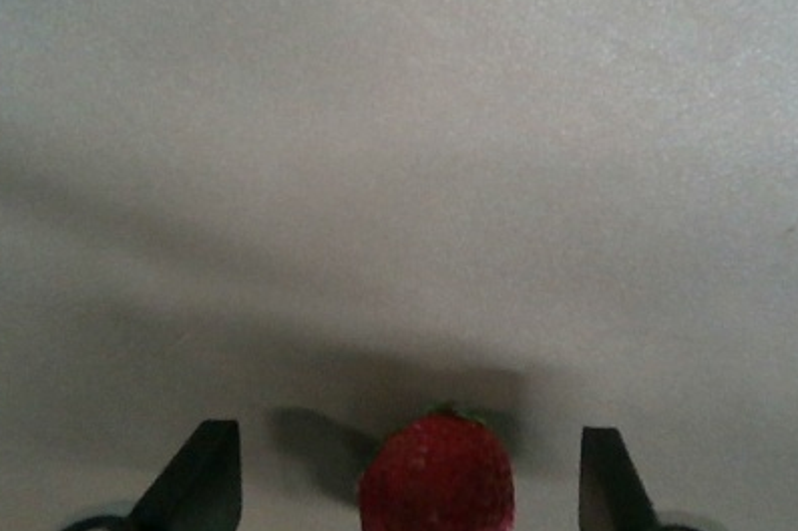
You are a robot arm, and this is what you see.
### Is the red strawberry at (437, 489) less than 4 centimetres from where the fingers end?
Yes.

